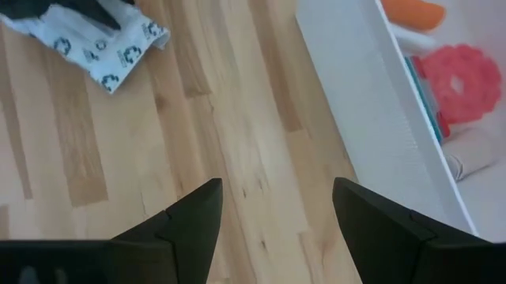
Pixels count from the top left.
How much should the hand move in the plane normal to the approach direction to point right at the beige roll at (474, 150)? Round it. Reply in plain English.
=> Go 32 cm to the right and 9 cm down.
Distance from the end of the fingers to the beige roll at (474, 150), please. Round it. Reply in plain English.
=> The beige roll at (474, 150) is 42 cm away.
